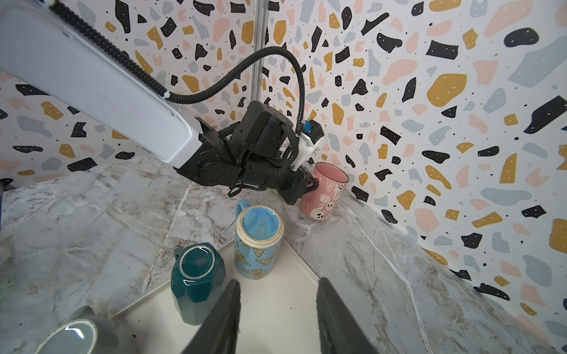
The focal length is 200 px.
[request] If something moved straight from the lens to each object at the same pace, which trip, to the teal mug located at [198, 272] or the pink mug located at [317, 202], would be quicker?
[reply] the teal mug
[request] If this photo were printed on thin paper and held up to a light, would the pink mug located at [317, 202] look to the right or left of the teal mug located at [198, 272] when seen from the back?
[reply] left
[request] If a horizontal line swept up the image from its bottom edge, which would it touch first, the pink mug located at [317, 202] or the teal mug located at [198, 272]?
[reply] the teal mug
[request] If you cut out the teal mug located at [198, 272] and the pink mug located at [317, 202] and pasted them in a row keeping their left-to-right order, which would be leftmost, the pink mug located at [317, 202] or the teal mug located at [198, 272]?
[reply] the teal mug
